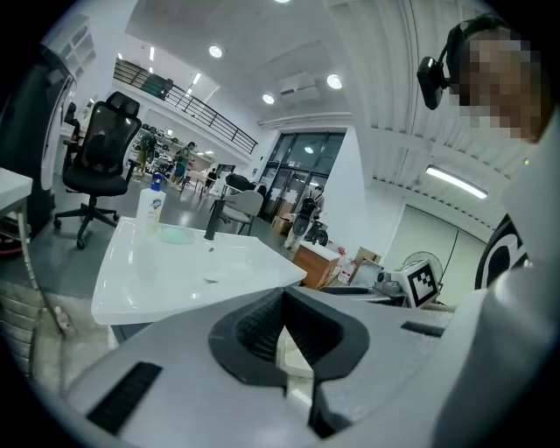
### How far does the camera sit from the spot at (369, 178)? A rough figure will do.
3.0 m

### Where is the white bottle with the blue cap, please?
On the rim of the white washbasin

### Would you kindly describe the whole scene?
A gripper points towards a white washbasin with a dark faucet and a bottle on its rim, inside a large, bright indoor space. A black office chair stands to the left, and people and a railed upper level can be seen in the background. At the right, a person whose face is pixelated is close to the camera, near a black-and-white marker.

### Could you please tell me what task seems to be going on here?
Possibly cleaning or tidying a washbasin

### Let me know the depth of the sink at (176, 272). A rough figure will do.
0.3 m

